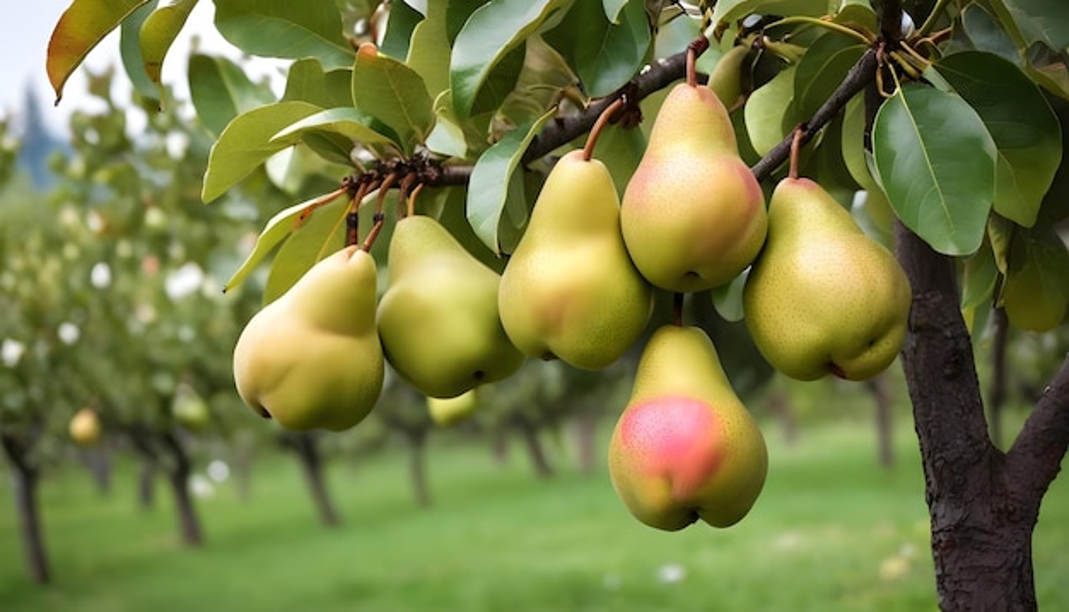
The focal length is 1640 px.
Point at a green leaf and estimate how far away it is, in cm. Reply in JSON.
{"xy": [1010, 129], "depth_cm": 81.9}
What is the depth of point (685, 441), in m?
0.779
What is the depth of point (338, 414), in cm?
81.3
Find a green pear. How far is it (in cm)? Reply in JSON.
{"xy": [574, 272], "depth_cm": 78.3}
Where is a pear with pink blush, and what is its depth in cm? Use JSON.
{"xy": [685, 438], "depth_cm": 78.0}
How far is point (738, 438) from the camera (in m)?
0.791
